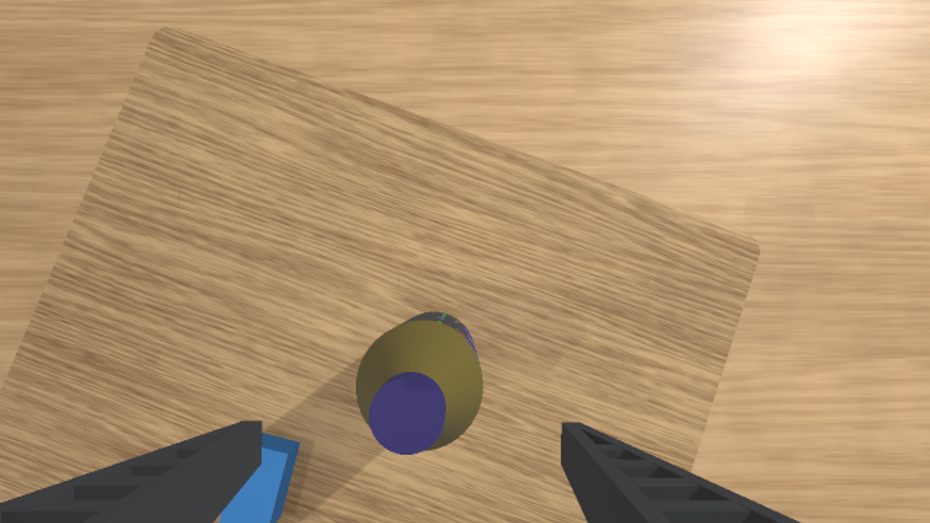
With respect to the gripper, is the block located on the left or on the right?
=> Left.
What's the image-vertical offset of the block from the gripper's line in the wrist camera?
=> 11.4 cm down.
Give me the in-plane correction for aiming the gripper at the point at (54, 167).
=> 31.6 cm left and 12.6 cm up.
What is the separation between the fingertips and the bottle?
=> Approx. 6.0 cm.
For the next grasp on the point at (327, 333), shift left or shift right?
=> Left.
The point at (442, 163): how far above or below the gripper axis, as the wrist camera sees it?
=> 13.0 cm up.
